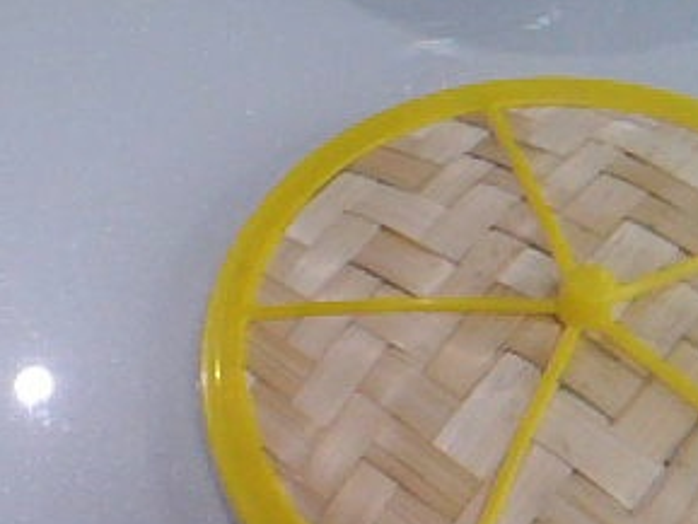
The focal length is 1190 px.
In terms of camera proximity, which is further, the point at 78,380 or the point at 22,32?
the point at 22,32

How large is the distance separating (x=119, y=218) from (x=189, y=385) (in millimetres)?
74

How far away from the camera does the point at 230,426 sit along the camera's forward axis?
34.9 centimetres

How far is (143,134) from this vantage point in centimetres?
44.2

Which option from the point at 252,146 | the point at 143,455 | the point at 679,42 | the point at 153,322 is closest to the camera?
the point at 143,455

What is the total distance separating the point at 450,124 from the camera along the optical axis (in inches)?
16.30

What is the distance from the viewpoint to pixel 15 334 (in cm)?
38.9

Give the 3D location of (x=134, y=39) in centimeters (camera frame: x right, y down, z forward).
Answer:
(-8.5, -8.8, 47.0)

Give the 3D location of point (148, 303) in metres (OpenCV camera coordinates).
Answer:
(-0.067, 0.014, 0.398)

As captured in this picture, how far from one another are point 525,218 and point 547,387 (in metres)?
0.061

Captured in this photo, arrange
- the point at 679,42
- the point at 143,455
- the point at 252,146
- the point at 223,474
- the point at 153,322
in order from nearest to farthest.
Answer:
1. the point at 223,474
2. the point at 143,455
3. the point at 153,322
4. the point at 252,146
5. the point at 679,42

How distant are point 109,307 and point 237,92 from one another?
0.105 metres

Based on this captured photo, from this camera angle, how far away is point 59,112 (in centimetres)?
44.8

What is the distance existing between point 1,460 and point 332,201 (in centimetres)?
13.6

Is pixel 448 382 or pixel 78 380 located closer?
pixel 448 382

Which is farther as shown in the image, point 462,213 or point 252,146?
point 252,146

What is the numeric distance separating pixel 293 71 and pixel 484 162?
100mm

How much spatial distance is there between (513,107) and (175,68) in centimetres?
13.1

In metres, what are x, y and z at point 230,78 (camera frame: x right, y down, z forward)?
(-0.045, -0.070, 0.459)

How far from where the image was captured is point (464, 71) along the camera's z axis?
1.515ft

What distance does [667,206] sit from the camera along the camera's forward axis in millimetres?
383

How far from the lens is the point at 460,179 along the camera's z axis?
1.286 feet

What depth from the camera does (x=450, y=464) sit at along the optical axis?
0.331m
